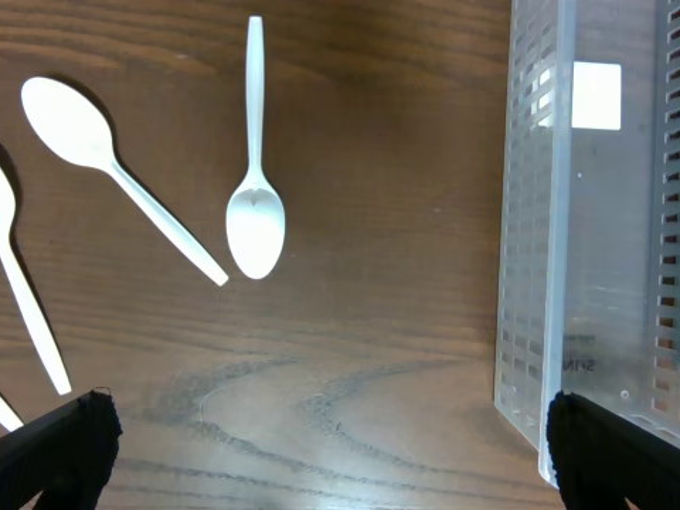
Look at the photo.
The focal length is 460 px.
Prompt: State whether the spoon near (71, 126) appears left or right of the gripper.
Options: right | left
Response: left

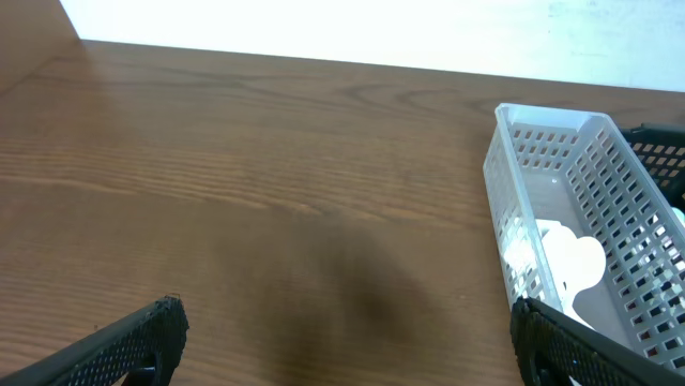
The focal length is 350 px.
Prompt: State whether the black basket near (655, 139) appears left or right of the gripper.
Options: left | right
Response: right

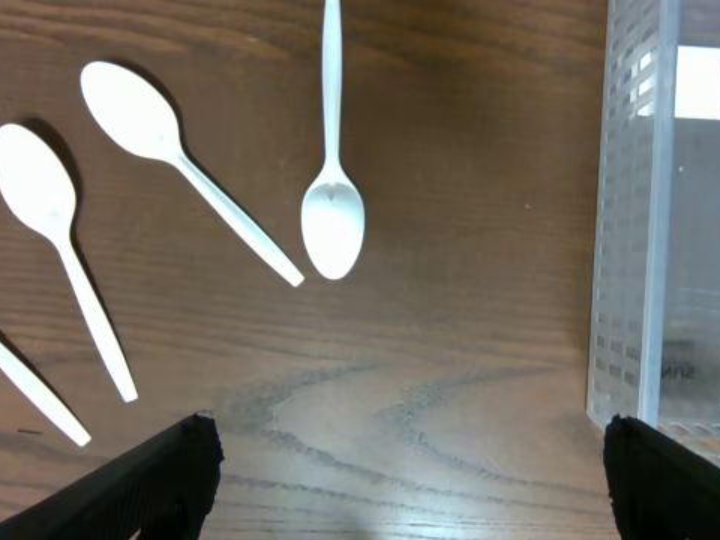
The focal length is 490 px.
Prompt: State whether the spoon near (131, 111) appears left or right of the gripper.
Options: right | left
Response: left

